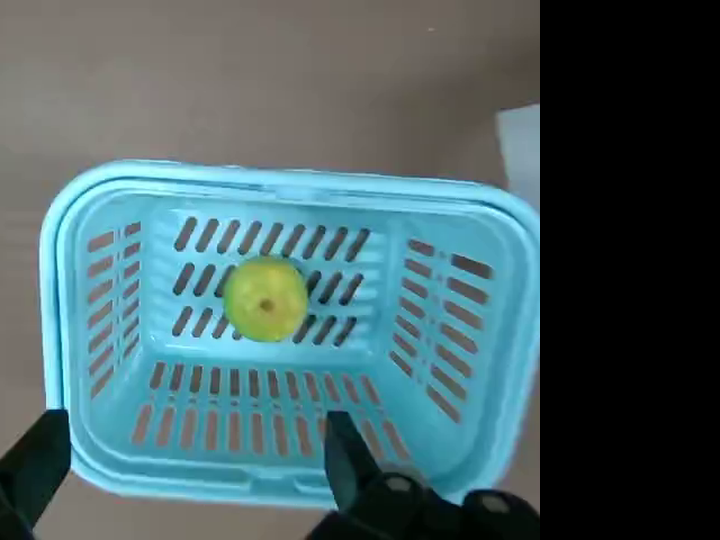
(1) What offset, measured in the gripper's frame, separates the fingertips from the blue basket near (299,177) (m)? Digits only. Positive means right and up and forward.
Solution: [0.052, 0.096, 0.121]
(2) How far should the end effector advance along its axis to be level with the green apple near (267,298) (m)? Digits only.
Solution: 0.238
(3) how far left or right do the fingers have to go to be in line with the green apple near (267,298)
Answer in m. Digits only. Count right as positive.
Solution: 0.043
